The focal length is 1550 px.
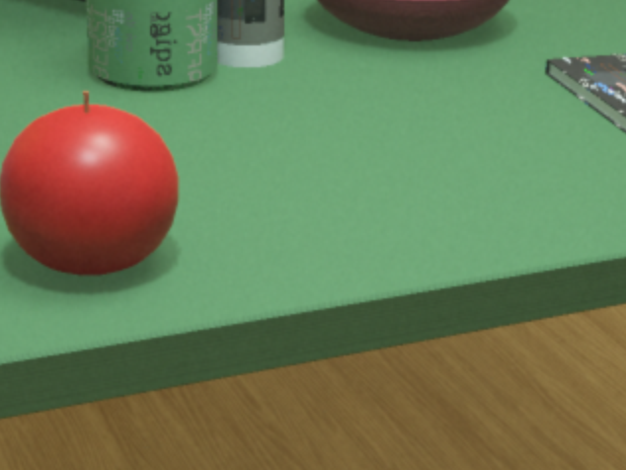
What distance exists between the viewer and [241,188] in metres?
0.84

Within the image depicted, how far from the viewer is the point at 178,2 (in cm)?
95.5

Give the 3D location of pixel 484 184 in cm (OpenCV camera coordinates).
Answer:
(9.4, -2.8, 85.2)

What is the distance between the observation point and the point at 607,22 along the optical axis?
1.15m

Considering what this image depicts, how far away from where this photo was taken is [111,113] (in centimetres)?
71.8

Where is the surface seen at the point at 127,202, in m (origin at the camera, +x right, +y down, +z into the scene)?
(-0.083, -0.015, 0.696)

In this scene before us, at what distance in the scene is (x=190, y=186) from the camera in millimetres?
839

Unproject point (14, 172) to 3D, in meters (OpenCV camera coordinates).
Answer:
(-0.134, -0.028, 0.702)

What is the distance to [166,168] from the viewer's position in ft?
2.35

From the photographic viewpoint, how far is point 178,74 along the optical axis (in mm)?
973

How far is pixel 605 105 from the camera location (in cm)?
95.9

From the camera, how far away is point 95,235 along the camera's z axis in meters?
0.70
